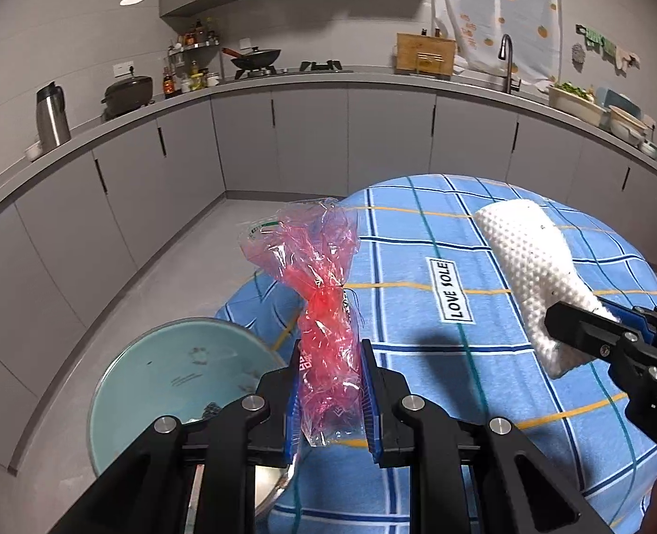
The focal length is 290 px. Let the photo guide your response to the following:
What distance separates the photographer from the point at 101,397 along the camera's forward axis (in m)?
0.206

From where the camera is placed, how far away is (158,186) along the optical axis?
1.223m

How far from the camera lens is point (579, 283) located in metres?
0.103

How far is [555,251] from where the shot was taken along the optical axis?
0.118m

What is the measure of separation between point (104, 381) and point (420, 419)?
12.05 inches

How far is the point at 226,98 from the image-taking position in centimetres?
140.6

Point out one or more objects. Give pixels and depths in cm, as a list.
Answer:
- towel (528, 269): 12.5 cm
- pale green trash bin (166, 382): 29.8 cm
- crumpled red plastic wrapper (323, 297): 12.8 cm
- blue checked cloth (424, 259): 32.6 cm

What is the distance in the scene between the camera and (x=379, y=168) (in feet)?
4.854

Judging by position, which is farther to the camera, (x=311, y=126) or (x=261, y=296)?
(x=311, y=126)

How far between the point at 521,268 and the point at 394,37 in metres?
1.982

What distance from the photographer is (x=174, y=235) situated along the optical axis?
4.696ft

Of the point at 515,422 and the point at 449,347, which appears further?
the point at 449,347

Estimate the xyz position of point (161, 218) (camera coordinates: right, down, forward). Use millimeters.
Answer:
(-856, -257, 1297)

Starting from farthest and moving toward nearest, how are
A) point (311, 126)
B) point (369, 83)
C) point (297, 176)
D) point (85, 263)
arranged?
point (297, 176)
point (311, 126)
point (369, 83)
point (85, 263)

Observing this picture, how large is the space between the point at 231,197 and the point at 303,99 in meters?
0.834

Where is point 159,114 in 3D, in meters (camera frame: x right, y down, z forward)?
(-0.821, -0.750, 1.097)

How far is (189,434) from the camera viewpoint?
0.218 ft

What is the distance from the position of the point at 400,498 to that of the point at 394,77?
57.86 inches
